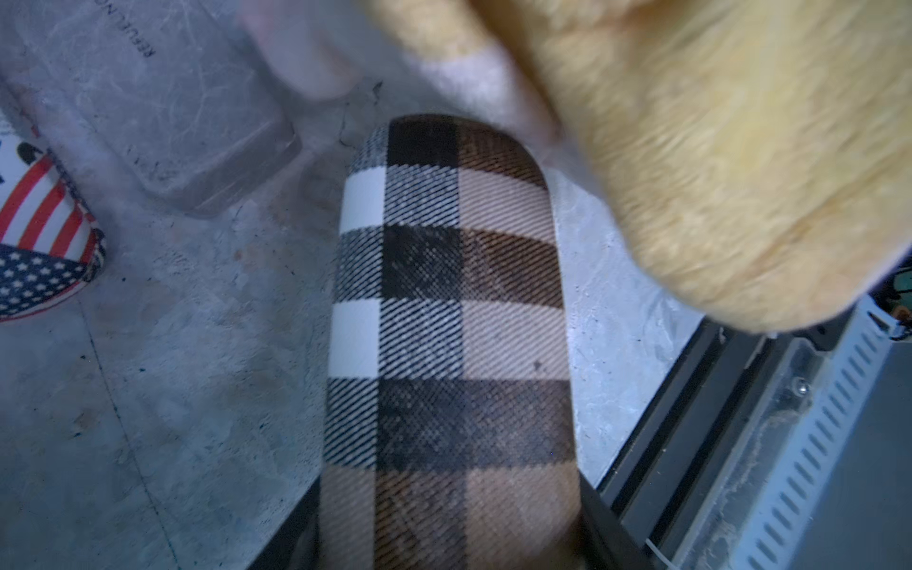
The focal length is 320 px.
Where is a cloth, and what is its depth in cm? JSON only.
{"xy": [451, 479], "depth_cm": 7.1}
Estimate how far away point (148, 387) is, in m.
0.15
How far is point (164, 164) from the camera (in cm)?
13.7
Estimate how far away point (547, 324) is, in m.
0.08
